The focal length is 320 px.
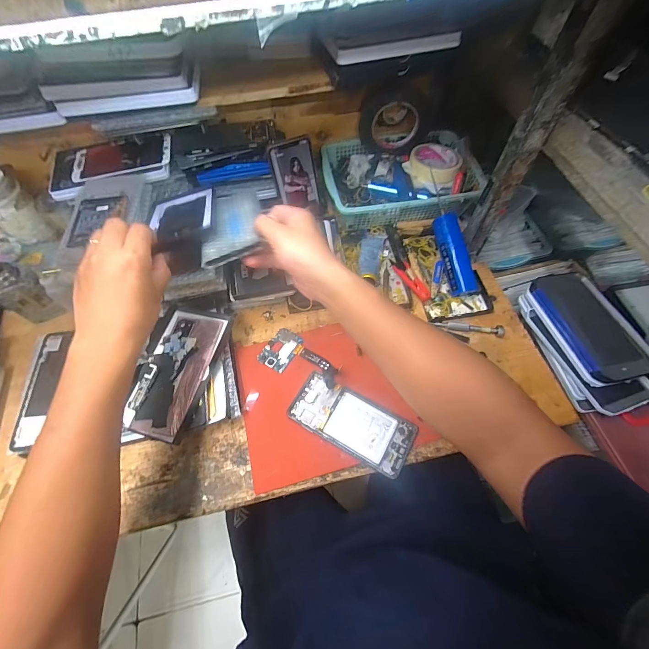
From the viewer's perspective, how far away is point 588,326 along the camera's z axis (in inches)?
17.58

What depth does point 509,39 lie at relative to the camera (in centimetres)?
43.5

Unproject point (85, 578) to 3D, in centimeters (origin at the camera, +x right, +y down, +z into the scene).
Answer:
(-18.8, 19.9, 25.3)

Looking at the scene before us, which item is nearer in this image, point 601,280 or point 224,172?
point 224,172

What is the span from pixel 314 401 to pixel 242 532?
300mm

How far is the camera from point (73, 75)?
400 mm

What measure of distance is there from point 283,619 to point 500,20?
89.1 centimetres

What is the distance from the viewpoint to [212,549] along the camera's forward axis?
93.0 cm

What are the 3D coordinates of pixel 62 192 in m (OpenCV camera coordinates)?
(-0.397, -0.200, 0.487)

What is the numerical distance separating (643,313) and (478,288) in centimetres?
22.7

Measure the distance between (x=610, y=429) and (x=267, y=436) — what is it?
46.7 centimetres

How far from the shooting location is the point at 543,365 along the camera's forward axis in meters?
0.46

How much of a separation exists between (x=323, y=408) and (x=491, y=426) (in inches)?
8.23

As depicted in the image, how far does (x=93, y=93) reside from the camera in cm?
42.0

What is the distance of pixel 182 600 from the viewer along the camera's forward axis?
2.892 feet

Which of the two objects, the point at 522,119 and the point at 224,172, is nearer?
the point at 522,119

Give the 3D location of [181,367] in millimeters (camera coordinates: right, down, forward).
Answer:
(-192, 58, 433)

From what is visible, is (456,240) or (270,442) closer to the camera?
(270,442)

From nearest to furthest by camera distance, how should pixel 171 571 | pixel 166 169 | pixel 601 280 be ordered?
pixel 166 169 < pixel 601 280 < pixel 171 571

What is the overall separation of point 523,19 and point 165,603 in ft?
4.64

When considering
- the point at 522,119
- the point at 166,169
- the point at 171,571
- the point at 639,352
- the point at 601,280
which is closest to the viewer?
the point at 522,119

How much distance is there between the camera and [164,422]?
405 mm

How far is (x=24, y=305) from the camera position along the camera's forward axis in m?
0.51
